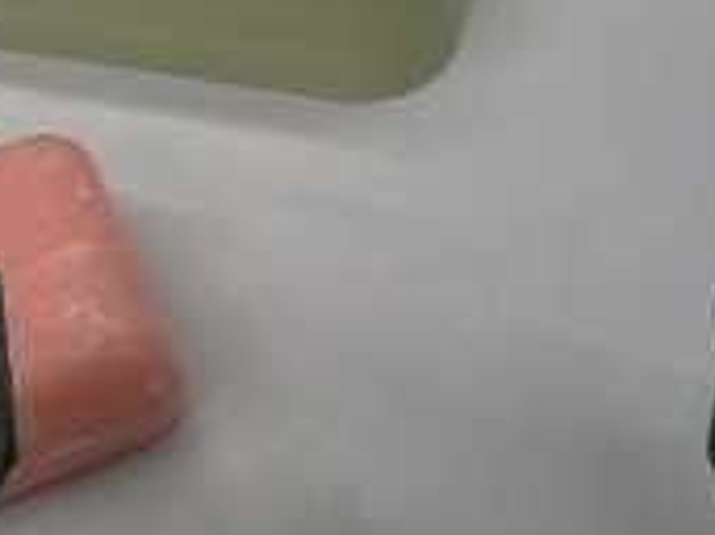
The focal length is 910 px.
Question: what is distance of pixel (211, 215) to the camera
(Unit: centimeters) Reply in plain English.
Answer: Pixel (211, 215) sits about 17.4 cm away.

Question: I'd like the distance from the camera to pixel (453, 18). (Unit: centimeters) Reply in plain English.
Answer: Pixel (453, 18) sits about 19.1 cm away.

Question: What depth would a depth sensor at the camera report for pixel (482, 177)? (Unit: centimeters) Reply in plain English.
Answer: The camera is 17.7 cm from pixel (482, 177).

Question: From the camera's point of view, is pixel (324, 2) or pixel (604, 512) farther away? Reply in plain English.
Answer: Pixel (324, 2) is further away.

